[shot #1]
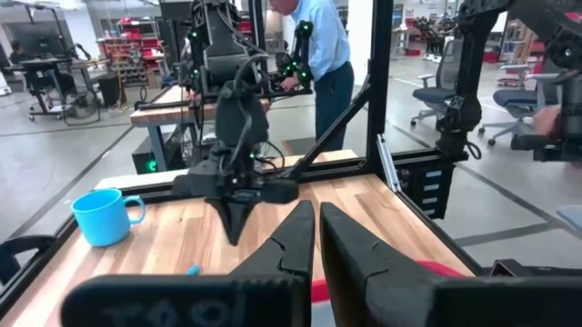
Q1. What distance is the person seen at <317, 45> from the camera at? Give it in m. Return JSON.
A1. {"value_m": 1.66}

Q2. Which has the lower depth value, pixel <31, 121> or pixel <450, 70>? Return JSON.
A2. {"value": "pixel <450, 70>"}

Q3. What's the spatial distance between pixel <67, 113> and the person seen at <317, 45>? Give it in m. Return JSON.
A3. {"value_m": 5.16}

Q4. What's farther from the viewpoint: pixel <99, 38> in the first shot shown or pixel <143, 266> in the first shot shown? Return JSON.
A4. {"value": "pixel <99, 38> in the first shot shown"}

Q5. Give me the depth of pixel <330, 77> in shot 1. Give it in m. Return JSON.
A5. {"value_m": 1.74}

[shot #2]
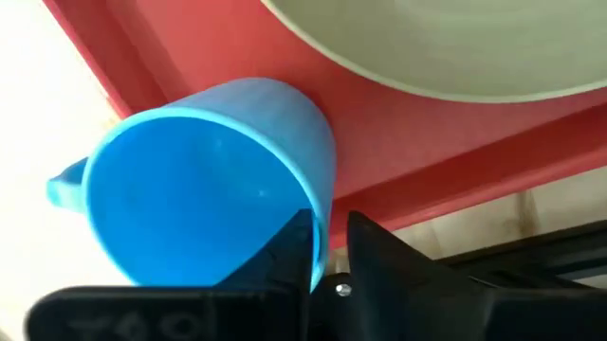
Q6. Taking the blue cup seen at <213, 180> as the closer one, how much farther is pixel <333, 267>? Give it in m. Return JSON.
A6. {"value_m": 0.05}

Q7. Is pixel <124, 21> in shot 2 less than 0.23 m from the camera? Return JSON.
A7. {"value": true}

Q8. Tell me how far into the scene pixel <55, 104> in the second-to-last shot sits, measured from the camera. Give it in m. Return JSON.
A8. {"value_m": 4.96}

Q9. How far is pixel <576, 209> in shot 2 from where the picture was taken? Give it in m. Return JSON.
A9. {"value_m": 0.18}

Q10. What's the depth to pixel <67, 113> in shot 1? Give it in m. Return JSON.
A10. {"value_m": 4.95}

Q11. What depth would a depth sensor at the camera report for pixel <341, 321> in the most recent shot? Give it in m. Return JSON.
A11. {"value_m": 0.20}

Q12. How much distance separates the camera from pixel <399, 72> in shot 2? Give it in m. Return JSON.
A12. {"value_m": 0.13}

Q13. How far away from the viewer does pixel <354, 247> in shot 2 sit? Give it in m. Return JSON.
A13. {"value_m": 0.09}

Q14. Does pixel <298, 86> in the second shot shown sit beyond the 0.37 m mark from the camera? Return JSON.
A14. {"value": false}

